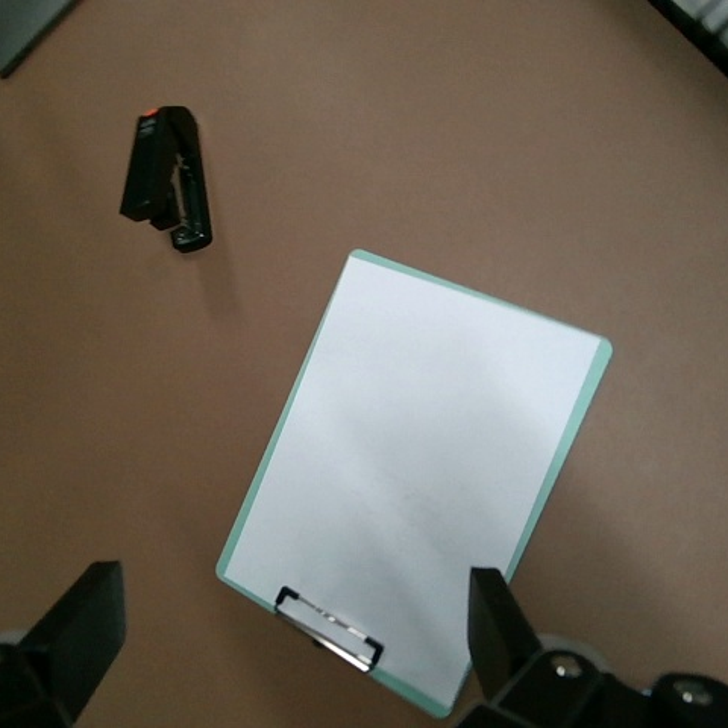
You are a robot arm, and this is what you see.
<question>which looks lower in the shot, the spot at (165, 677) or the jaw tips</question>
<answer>In the shot, the spot at (165, 677) appears lower than the jaw tips.</answer>
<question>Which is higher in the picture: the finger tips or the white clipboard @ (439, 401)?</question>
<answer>In the picture, the white clipboard @ (439, 401) appears higher than the finger tips.</answer>
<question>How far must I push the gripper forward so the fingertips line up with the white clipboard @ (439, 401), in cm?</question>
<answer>Something like 30.0cm.</answer>
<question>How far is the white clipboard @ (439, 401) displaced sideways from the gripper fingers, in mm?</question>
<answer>Best guess: 91mm right.</answer>
